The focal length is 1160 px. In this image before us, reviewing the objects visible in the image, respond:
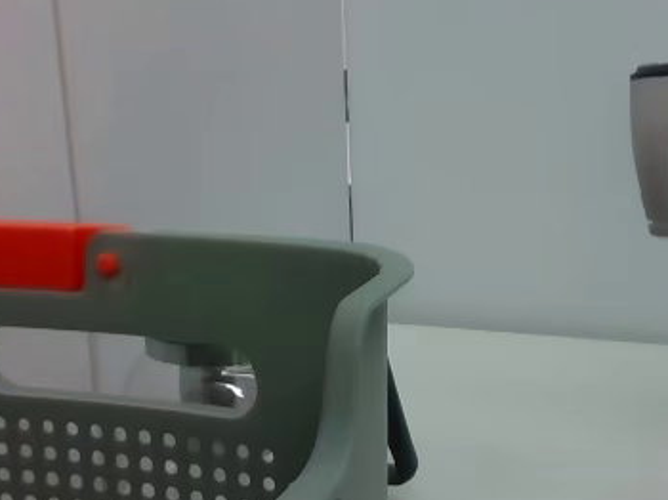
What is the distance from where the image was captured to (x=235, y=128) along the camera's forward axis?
1.009 metres

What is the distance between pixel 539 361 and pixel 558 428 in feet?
0.442

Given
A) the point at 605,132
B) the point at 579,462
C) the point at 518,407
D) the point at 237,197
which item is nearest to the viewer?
the point at 579,462

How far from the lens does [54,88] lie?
60.5 centimetres

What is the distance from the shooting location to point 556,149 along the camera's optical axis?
2.951ft

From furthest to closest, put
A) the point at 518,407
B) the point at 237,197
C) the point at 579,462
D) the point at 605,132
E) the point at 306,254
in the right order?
the point at 237,197, the point at 605,132, the point at 518,407, the point at 579,462, the point at 306,254

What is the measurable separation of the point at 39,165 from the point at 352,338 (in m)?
0.349

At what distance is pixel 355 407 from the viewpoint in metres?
0.290

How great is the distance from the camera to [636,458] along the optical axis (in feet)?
2.177

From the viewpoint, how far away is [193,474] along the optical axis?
412 mm

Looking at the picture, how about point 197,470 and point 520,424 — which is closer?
point 197,470

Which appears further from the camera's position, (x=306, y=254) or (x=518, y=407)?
(x=518, y=407)

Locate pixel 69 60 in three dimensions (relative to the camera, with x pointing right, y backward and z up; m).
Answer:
(-0.136, -0.616, 0.098)

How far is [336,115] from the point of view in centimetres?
96.9

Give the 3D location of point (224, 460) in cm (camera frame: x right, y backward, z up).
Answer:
(-3.8, -40.4, -7.3)

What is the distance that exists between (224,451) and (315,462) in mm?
126

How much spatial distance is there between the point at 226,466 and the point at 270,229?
621 millimetres

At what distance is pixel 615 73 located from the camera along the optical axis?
2.849 feet

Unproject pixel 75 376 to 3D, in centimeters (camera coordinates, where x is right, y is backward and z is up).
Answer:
(-13.8, -63.3, -6.8)

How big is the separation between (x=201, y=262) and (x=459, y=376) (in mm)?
458

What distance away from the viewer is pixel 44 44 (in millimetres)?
597

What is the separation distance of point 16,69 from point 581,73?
1.500 ft

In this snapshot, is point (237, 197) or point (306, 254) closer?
point (306, 254)
